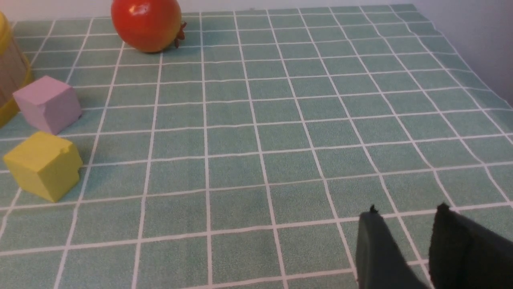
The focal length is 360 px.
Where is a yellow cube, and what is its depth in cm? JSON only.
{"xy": [43, 161], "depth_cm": 26.3}
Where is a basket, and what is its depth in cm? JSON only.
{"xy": [17, 77], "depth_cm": 35.3}
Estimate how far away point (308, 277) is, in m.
0.242
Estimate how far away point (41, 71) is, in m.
0.407
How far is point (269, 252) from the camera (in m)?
0.255
